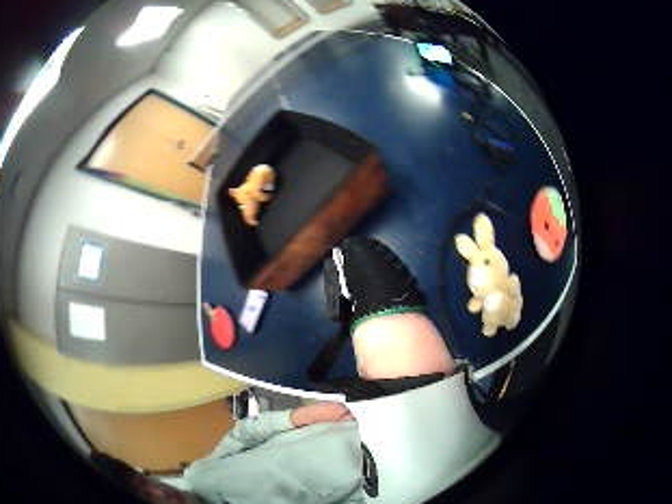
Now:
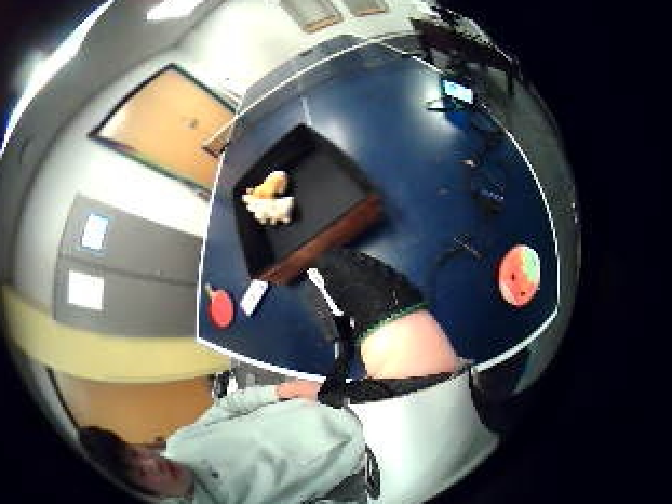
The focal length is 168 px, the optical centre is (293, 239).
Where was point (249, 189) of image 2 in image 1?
[234, 188]
